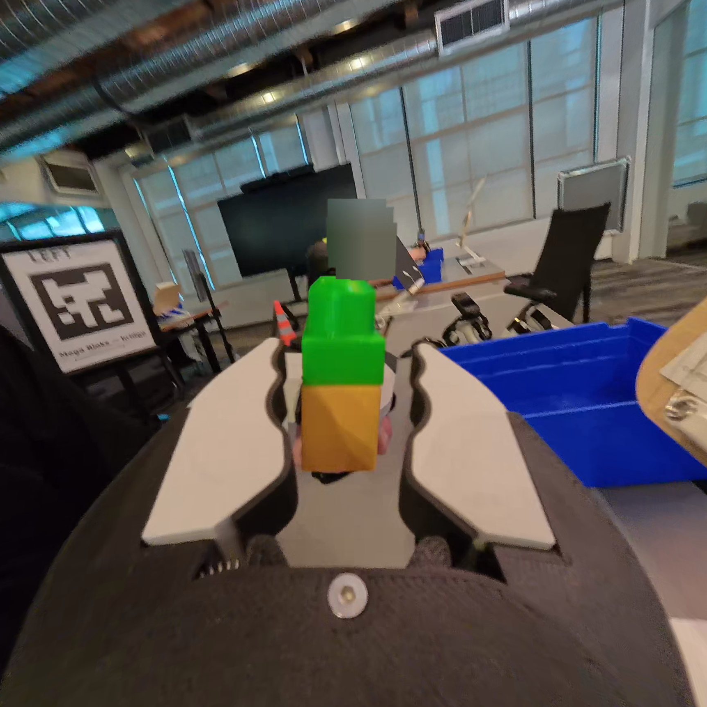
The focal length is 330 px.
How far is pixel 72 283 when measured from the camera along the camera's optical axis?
74.1cm

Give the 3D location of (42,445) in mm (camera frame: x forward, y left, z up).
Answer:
(303, 292, -87)

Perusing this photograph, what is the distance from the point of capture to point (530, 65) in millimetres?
4156

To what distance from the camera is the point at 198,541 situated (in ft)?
0.196

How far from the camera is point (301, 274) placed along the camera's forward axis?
4265 mm

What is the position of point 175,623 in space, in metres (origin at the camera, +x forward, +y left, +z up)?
(0.045, 0.025, -0.038)

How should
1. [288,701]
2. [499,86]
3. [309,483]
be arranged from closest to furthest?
[288,701]
[309,483]
[499,86]

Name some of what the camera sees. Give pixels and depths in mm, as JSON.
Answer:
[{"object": "black chair", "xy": [571, 259], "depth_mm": 1133}, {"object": "blue bin", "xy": [571, 397], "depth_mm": 488}, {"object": "dark screen", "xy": [286, 222], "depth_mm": 3991}, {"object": "yellow block", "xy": [339, 428], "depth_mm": 138}, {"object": "framed marker sign", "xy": [76, 302], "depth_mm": 748}]

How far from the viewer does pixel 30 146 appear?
360.2 centimetres

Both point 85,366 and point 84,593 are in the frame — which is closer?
point 84,593

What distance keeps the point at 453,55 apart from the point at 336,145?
1636 millimetres

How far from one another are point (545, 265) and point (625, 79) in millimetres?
4474

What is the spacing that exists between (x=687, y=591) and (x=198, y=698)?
346mm

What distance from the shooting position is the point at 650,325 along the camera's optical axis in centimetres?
42.3

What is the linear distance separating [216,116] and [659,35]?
5.001 meters

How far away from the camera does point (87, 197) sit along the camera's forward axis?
4949mm

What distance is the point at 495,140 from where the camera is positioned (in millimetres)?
4470

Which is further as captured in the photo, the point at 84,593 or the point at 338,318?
the point at 338,318
